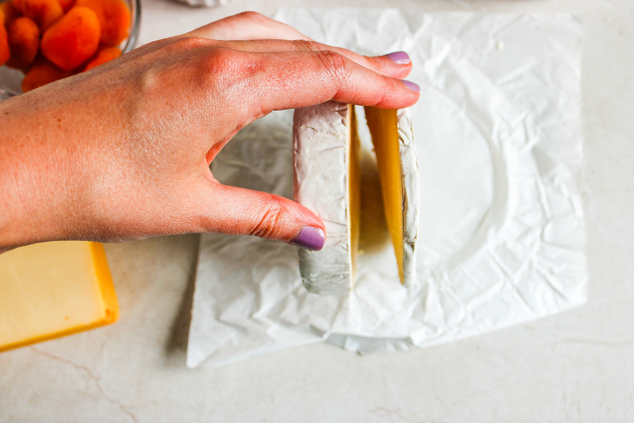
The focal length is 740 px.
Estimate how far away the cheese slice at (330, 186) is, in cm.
33.2
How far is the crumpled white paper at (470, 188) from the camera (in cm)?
41.5
